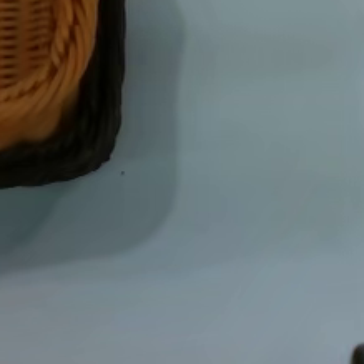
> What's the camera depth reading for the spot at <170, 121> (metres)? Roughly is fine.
approx. 0.51 m
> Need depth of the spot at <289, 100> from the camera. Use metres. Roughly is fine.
approx. 0.50 m
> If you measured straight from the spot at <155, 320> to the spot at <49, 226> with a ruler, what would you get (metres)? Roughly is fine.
approx. 0.07 m
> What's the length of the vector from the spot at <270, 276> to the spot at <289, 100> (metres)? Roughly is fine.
approx. 0.09 m
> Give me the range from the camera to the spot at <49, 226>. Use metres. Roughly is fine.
approx. 0.50 m
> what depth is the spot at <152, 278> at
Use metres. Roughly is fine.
approx. 0.48 m
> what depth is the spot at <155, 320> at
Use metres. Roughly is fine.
approx. 0.47 m
